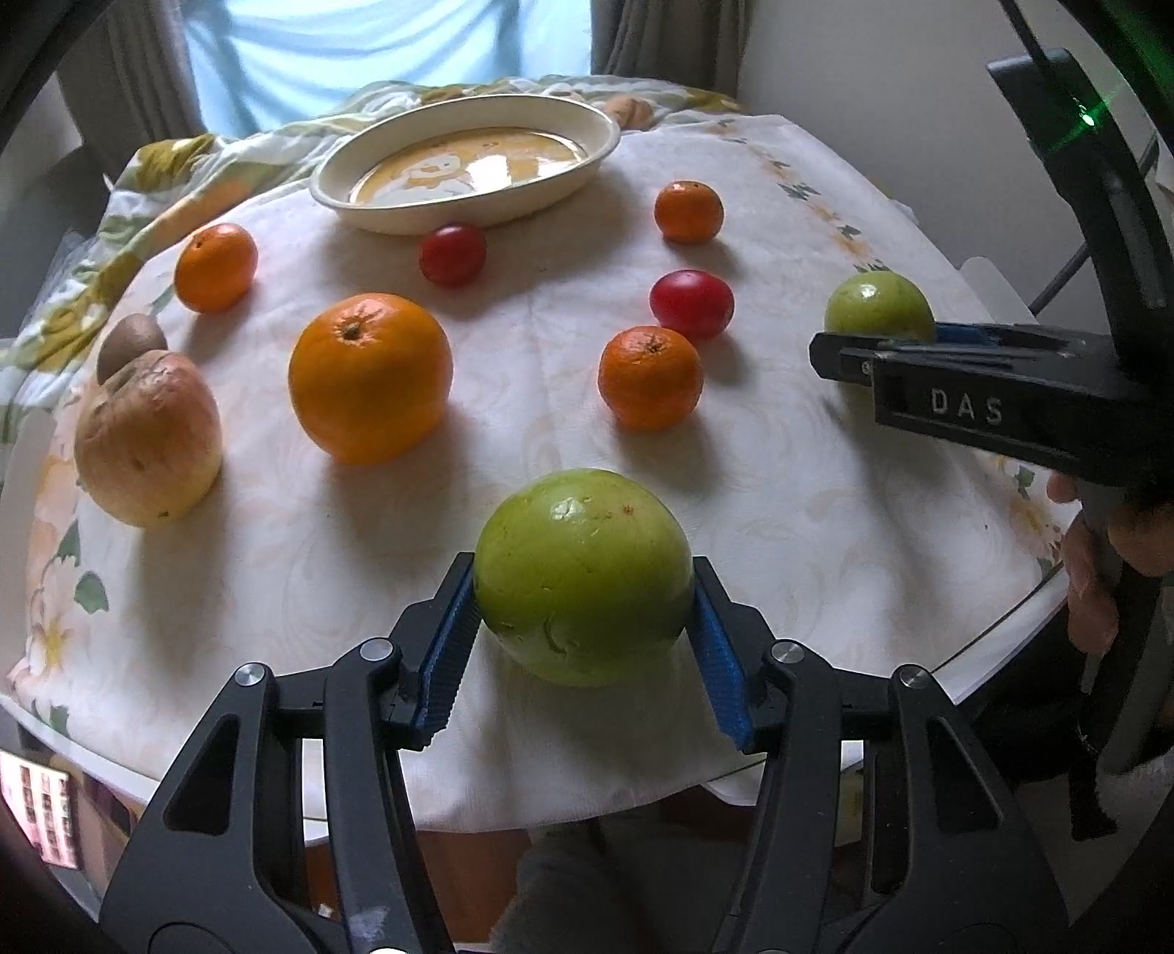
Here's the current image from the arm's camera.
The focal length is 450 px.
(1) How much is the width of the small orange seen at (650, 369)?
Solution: ~3.5 cm
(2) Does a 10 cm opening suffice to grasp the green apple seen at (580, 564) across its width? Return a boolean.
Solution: true
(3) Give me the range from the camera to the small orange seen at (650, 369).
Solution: ~13.9 cm
